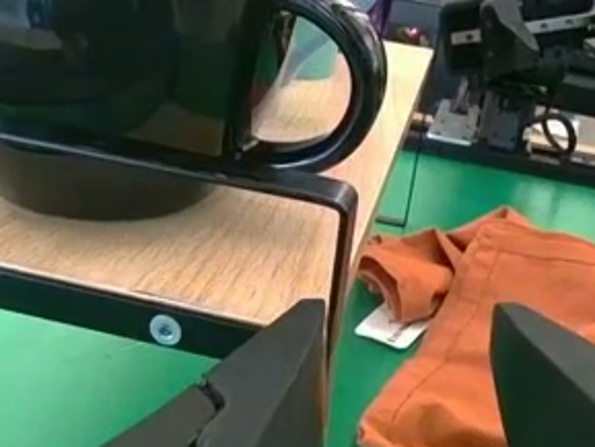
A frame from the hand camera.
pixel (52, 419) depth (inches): 13.6
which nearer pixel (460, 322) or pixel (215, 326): pixel (215, 326)
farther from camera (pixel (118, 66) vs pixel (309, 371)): pixel (118, 66)
